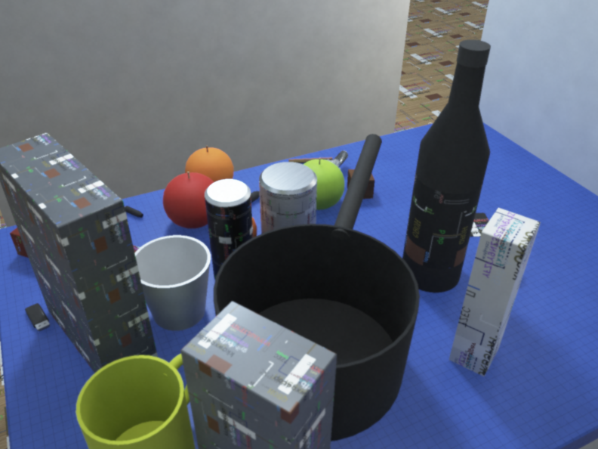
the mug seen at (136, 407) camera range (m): 0.547
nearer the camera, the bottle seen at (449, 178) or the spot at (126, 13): bottle seen at (449, 178)
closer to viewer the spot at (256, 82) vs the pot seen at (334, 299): pot seen at (334, 299)
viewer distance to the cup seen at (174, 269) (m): 0.691
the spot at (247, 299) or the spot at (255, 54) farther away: spot at (255, 54)
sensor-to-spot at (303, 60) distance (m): 1.180
